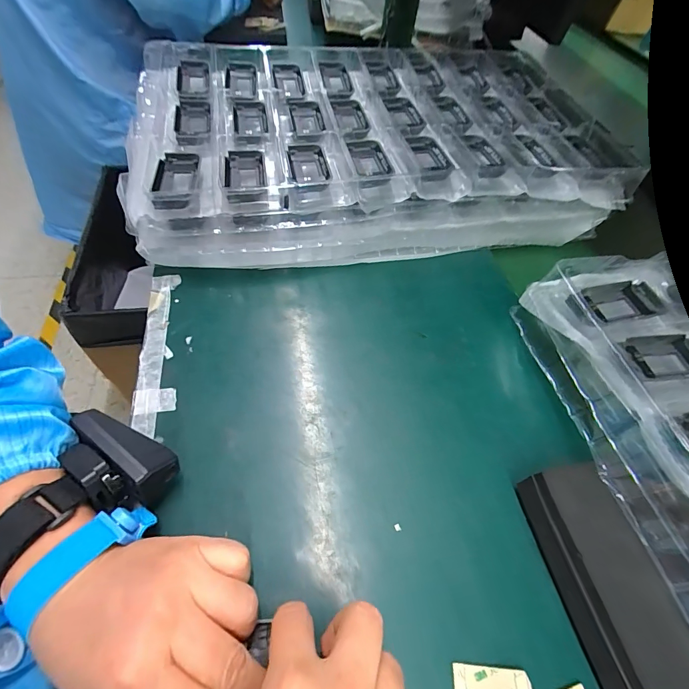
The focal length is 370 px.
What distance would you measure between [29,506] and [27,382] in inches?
3.36

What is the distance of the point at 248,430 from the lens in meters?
0.28

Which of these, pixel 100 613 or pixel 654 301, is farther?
pixel 654 301

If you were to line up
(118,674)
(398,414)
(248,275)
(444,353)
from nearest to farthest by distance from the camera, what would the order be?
(118,674), (398,414), (444,353), (248,275)

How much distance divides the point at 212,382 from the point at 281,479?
0.326ft

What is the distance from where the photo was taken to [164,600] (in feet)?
0.57

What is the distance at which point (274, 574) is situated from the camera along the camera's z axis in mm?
235

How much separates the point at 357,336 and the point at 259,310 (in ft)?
0.33

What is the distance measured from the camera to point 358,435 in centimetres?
28.6

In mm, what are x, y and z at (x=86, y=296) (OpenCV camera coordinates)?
(-441, -81, 639)

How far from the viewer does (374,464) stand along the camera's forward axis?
0.900ft

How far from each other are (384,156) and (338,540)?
344 mm

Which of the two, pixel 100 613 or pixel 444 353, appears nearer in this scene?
pixel 100 613

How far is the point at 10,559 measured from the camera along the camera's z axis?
0.19 meters

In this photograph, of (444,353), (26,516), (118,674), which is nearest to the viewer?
(118,674)

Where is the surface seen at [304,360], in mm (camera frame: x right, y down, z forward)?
(-35, 14, 324)

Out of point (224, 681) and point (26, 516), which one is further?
point (26, 516)

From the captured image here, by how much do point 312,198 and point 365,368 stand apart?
0.549 feet

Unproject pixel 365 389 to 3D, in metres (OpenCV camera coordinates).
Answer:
(0.017, 0.037, 0.311)

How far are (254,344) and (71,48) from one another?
72.1 cm

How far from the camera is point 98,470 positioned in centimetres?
21.5

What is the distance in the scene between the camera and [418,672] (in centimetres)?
21.1

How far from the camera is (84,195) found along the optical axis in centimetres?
84.6
